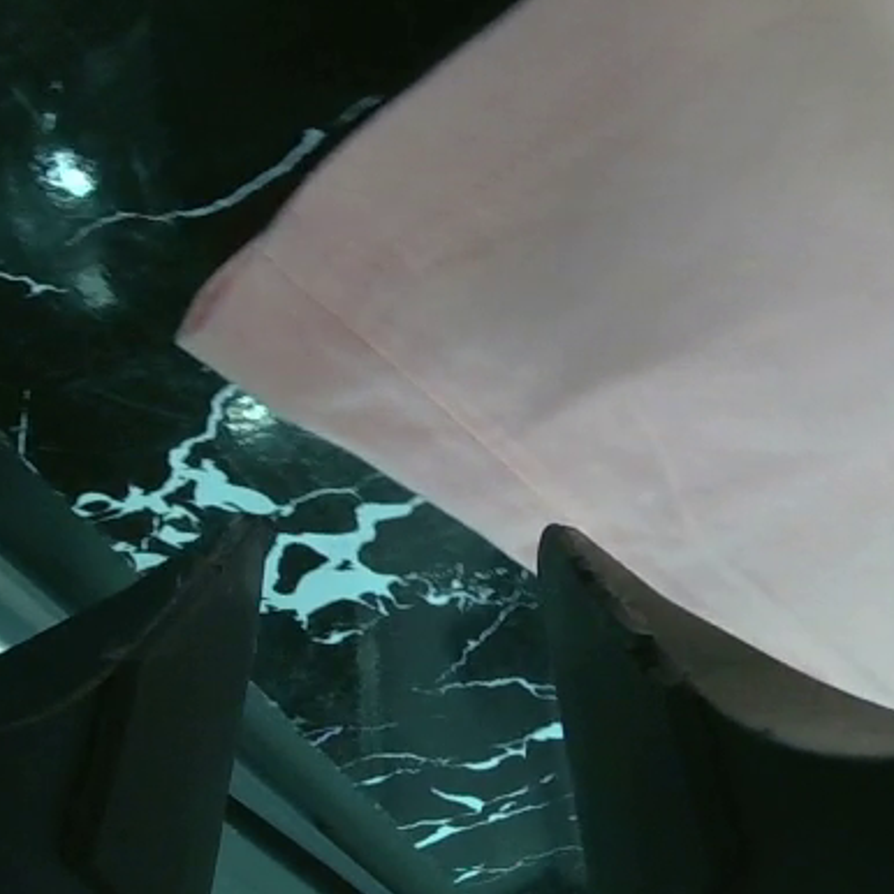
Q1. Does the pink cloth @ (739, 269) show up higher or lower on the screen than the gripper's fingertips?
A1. higher

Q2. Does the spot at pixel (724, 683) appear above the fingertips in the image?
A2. no

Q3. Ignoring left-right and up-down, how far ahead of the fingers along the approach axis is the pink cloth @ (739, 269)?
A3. ~0.039 m

